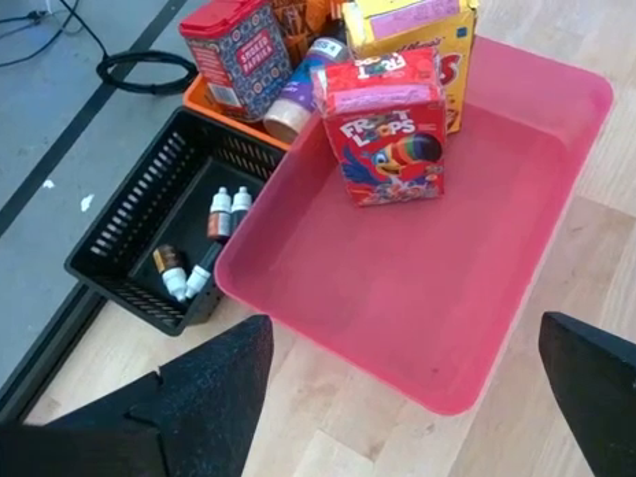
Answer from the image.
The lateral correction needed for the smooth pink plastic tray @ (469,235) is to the right.
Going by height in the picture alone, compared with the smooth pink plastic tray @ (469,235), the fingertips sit lower.
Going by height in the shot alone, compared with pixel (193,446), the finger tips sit higher.
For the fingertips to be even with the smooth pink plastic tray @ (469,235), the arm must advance 24 centimeters.
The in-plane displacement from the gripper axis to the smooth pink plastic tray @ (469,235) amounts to 7 centimeters right and 5 centimeters down.
